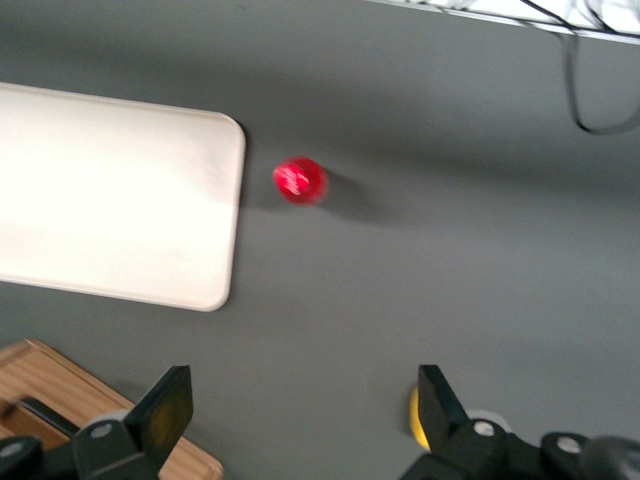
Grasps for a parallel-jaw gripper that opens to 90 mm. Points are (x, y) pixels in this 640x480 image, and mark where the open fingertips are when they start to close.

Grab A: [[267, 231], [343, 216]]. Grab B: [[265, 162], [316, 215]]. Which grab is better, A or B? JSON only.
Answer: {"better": "B", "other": "misses"}

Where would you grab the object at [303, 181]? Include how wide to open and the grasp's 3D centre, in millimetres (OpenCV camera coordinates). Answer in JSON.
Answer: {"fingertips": [[290, 213], [313, 157]], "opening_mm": 58, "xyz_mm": [-22, -53, 373]}

